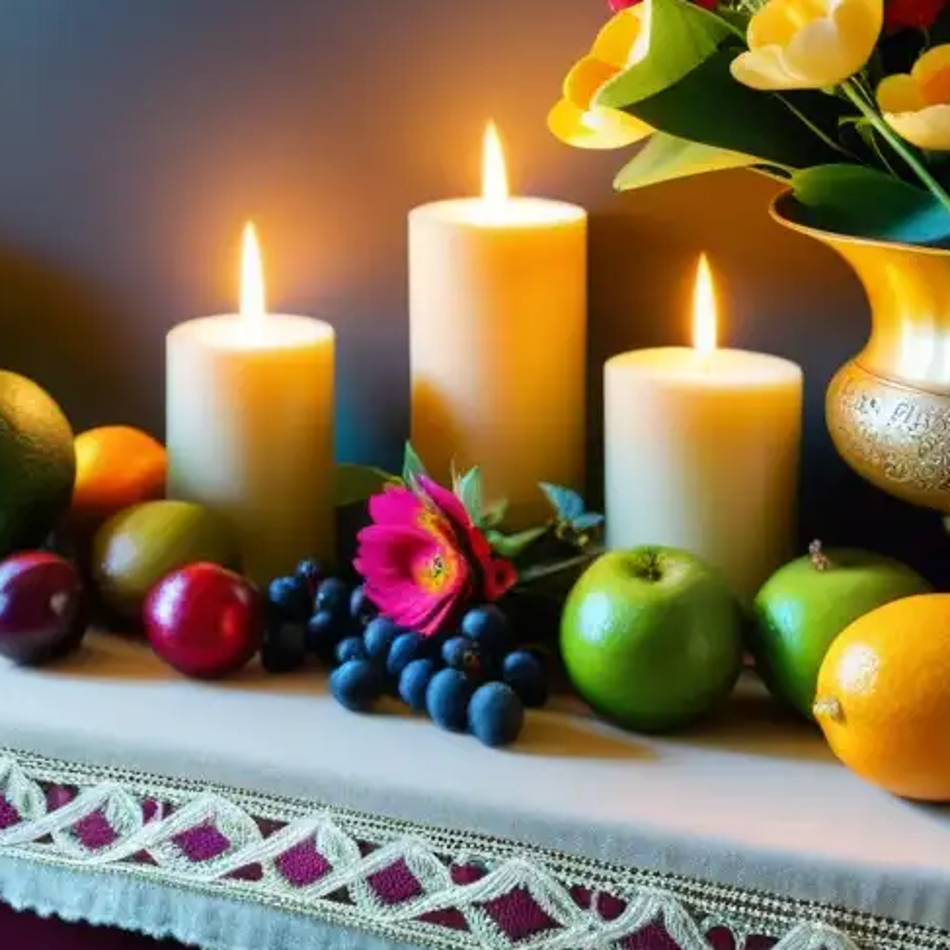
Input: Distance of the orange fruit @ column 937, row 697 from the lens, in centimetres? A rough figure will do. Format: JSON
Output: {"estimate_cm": 90}
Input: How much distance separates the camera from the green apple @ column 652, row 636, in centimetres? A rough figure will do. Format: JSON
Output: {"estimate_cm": 96}
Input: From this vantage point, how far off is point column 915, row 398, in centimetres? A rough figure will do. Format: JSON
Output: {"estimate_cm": 97}
